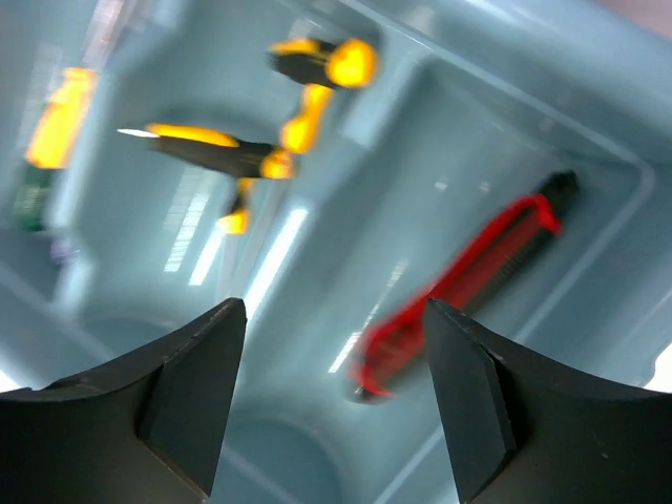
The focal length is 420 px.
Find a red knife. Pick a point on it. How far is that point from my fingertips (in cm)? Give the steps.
Where the fingertips would meet: pixel (332, 308), depth: about 14.9 cm
Red knife: pixel (462, 279), depth: about 22.3 cm
Ahead = object depth - fingertip depth = 22.3 - 14.9 = 7.4 cm
Right of the fingertips: about 7.0 cm
Down from the fingertips: about -0.5 cm
Total distance = sqrt(ahead^2 + right^2 + down^2) = sqrt(7.4^2 + 7.0^2 + (-0.5)^2) = 10.2 cm
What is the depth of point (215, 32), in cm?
22.6
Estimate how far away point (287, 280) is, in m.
0.201
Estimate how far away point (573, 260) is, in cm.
19.3
